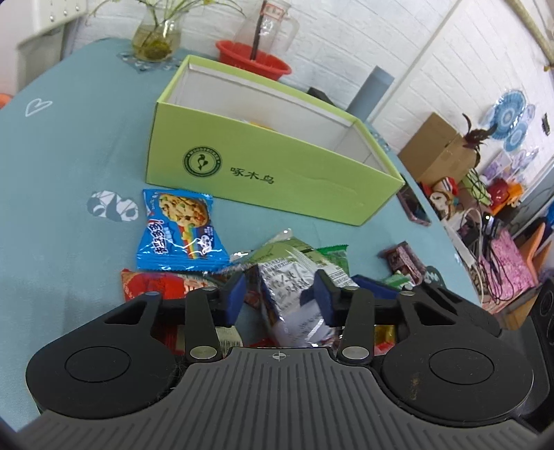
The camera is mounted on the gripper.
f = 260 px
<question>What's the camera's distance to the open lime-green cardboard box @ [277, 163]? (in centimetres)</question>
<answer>24.0 cm.</answer>
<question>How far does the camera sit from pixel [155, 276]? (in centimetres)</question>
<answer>16.6 cm.</answer>
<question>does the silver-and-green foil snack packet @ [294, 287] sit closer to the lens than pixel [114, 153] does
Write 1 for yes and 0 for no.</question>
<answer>1</answer>
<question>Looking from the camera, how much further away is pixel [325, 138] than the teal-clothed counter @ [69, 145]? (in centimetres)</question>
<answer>20.5 cm.</answer>
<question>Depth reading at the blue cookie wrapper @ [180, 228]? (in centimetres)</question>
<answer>19.1 cm.</answer>
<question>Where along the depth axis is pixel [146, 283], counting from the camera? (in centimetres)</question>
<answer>15.9 cm.</answer>
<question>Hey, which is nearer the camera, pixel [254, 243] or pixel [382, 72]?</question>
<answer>Pixel [254, 243].</answer>
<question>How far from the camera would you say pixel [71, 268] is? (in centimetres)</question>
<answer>14.5 cm.</answer>
